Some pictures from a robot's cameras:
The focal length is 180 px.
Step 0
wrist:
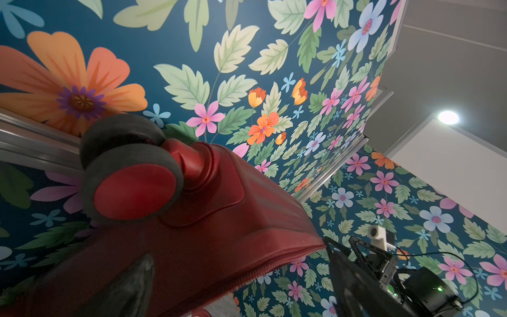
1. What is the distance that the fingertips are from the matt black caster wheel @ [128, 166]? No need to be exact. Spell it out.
Eighty-three millimetres
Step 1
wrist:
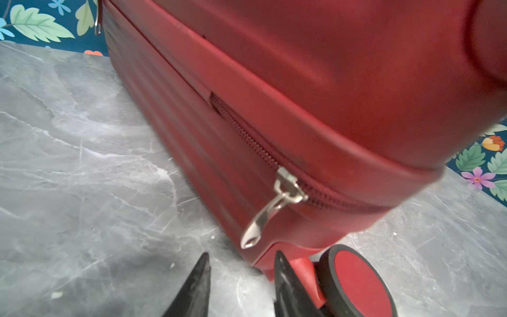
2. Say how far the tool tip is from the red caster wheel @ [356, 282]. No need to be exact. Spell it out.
Ninety-one millimetres
